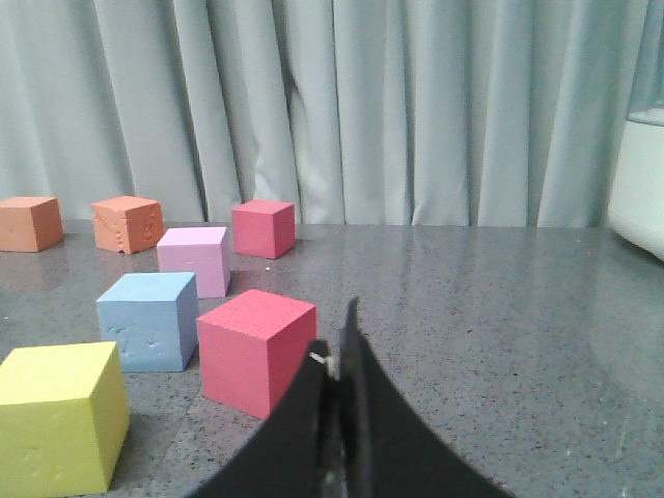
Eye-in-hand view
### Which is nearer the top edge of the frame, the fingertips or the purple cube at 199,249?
The purple cube at 199,249 is closer to the top edge than the fingertips.

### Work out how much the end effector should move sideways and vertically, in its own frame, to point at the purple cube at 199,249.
Move 14cm to the left and 12cm down.

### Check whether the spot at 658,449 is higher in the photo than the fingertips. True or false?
False.

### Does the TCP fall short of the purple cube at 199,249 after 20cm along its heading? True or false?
True

